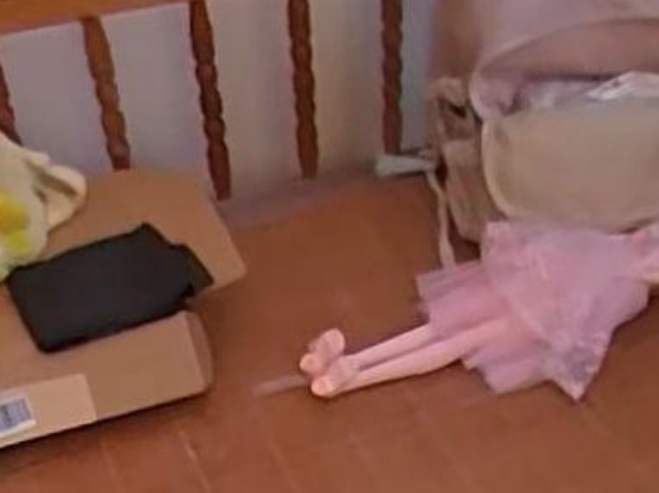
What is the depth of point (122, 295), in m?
1.136
